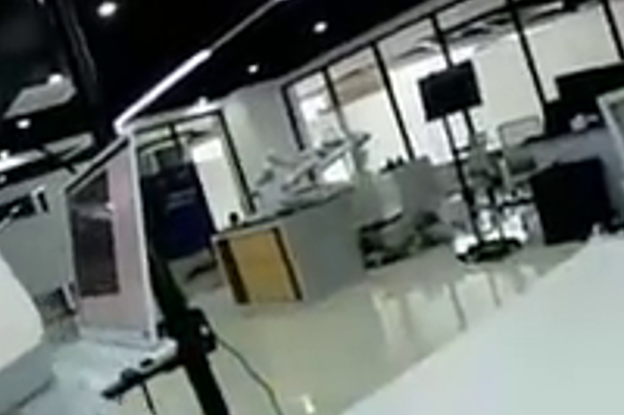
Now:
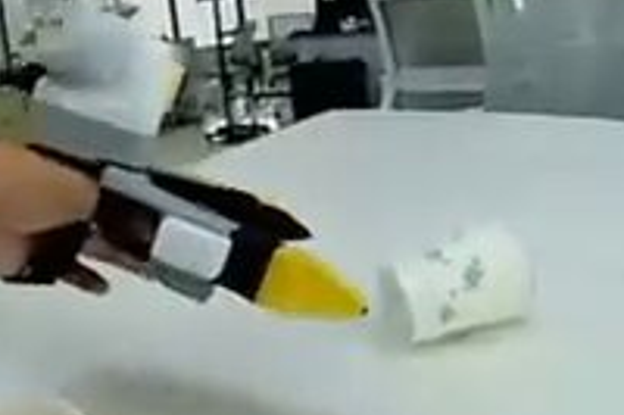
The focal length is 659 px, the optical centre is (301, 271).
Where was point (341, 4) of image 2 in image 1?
[567, 104]
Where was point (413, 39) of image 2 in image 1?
out of view
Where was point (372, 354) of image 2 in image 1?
out of view
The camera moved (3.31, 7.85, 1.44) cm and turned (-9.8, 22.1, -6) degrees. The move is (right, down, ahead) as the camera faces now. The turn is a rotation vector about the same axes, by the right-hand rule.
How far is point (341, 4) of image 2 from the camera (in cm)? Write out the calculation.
Same point in image 1: (567, 104)
Lens distortion: too large to triangulate
Depth: about 460.2 cm
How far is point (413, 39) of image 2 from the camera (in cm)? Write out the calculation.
Same point in image 1: out of view, so can't triangulate
Depth: about 221.1 cm
